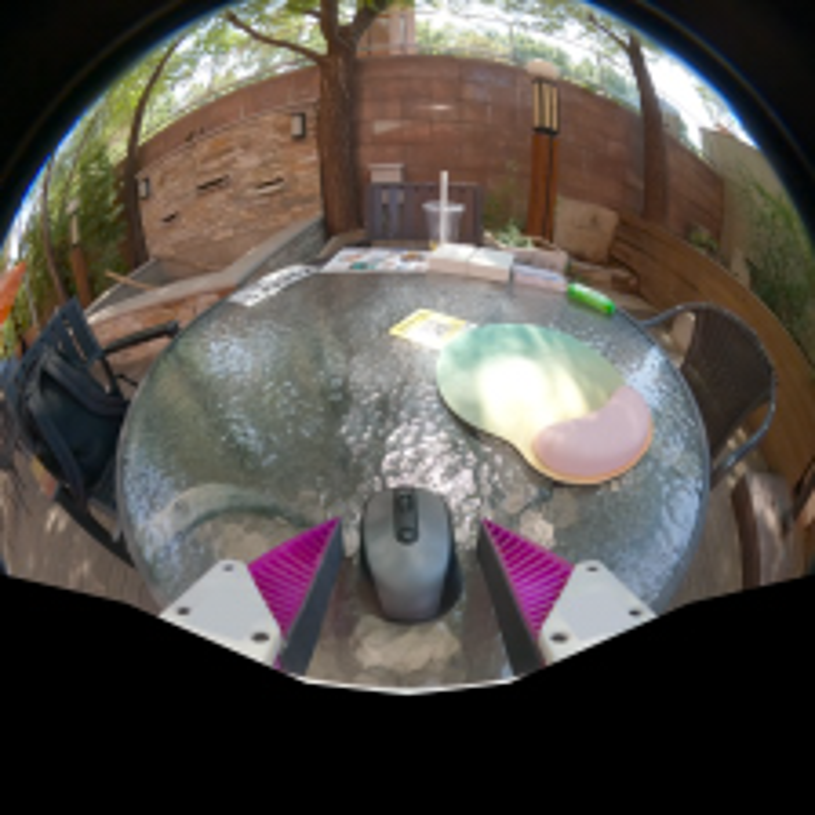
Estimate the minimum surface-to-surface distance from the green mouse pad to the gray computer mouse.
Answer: 8.3cm
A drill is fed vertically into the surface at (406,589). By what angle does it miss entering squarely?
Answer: 30 deg
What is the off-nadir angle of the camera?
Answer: 46 deg
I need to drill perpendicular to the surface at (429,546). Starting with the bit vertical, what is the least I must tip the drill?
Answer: 8 deg
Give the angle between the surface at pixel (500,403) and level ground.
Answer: 1 deg
